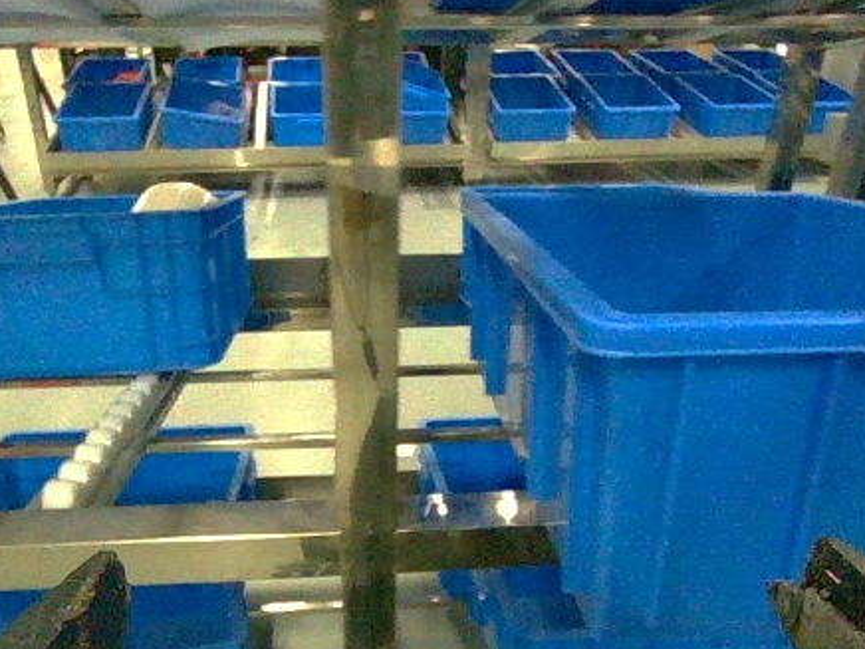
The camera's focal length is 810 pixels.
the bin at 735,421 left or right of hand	right
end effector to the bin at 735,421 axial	22 cm
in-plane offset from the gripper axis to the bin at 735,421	right by 14 cm, then down by 12 cm
